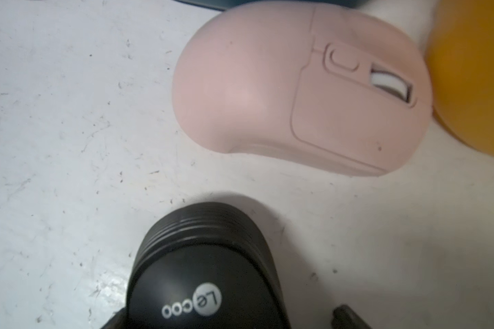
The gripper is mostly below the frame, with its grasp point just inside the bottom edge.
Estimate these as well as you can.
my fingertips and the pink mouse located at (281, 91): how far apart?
about 3 inches

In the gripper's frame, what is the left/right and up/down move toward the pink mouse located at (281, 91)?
right by 1 inch and up by 3 inches

